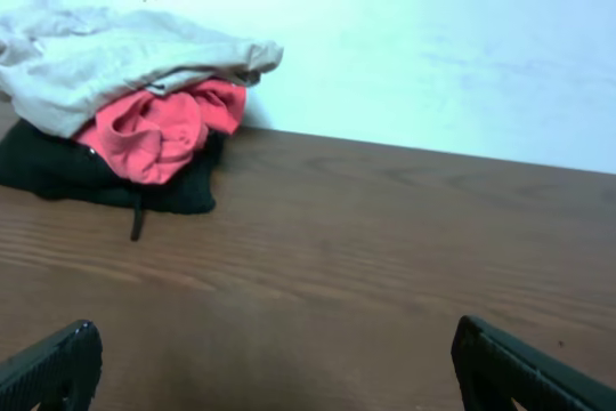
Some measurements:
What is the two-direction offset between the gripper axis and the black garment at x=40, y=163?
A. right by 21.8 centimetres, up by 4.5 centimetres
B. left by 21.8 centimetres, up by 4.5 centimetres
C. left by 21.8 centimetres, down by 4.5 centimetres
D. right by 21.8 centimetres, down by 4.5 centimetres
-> C.
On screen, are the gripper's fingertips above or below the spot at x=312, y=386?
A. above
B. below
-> A.
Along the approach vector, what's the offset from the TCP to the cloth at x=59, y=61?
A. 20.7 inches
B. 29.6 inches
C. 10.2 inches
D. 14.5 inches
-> C.
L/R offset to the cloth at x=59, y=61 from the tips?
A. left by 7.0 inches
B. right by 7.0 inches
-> A.
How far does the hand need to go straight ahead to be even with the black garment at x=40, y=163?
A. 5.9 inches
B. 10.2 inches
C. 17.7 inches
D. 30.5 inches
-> B.
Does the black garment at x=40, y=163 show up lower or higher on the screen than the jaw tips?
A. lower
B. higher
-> B.
